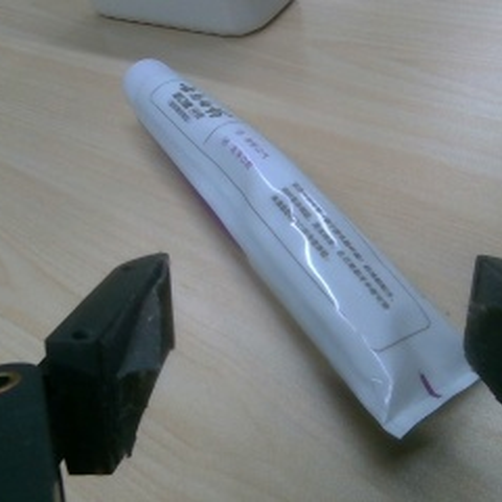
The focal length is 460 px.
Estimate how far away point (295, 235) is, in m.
0.136
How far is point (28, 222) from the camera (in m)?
0.202
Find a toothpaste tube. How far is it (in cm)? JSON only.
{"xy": [293, 224], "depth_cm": 13.8}
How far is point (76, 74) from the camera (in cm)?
27.3
